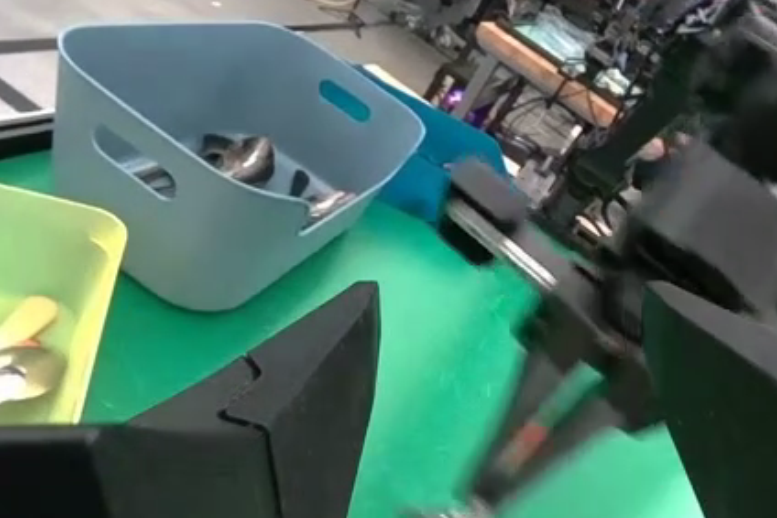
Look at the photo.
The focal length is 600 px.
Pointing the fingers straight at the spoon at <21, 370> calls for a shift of 22 cm to the left and 12 cm down.
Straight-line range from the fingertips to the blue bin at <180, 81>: 44 cm.
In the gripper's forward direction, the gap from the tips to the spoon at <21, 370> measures 14 cm.
